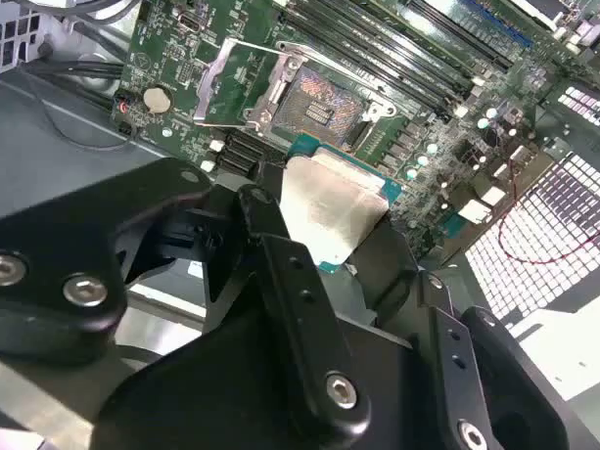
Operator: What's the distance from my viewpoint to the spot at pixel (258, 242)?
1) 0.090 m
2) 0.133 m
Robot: 1
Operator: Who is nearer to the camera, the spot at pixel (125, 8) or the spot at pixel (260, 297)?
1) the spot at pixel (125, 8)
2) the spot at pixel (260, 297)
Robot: 2
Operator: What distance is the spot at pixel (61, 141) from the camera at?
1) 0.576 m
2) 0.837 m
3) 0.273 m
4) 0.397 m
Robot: 3
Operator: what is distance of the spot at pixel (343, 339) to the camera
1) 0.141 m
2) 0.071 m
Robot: 2
